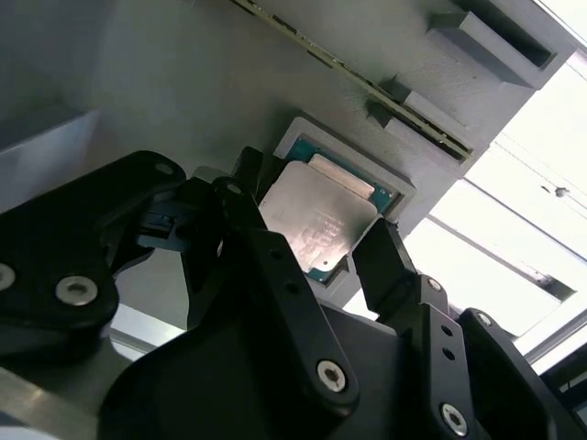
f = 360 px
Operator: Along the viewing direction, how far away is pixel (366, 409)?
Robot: 6.6 centimetres
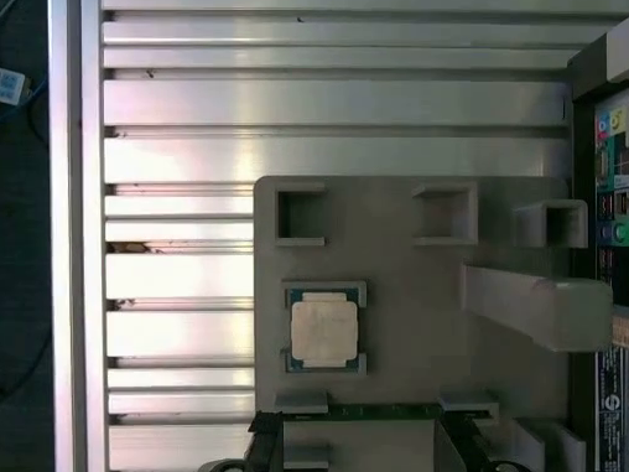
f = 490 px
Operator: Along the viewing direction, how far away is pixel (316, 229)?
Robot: 33.2 centimetres
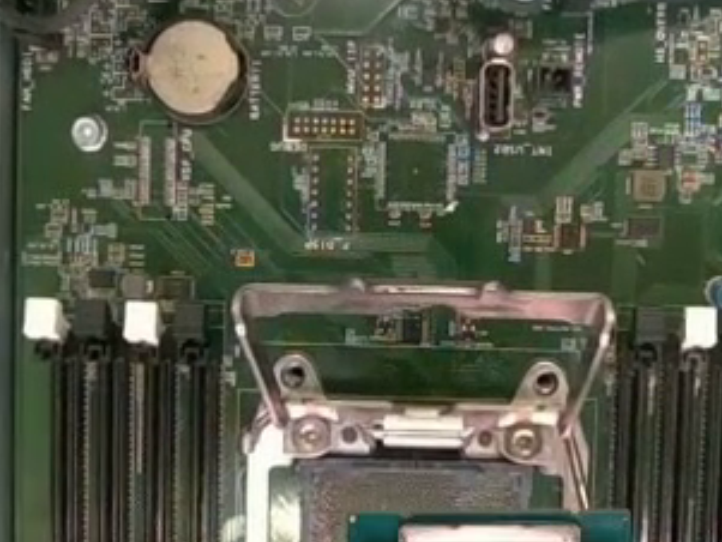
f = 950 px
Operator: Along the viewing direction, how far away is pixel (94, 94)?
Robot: 21.7 centimetres
